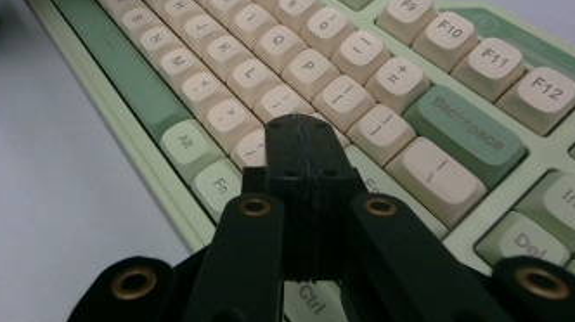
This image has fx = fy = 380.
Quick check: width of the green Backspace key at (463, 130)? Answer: 1.9 cm
